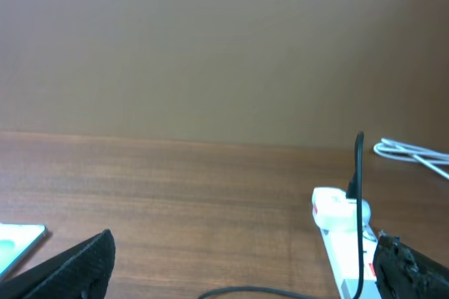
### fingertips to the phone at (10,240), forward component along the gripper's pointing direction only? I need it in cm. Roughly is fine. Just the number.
17

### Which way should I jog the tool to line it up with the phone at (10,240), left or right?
left

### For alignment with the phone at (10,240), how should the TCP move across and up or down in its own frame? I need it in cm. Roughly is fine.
29 left; 17 down

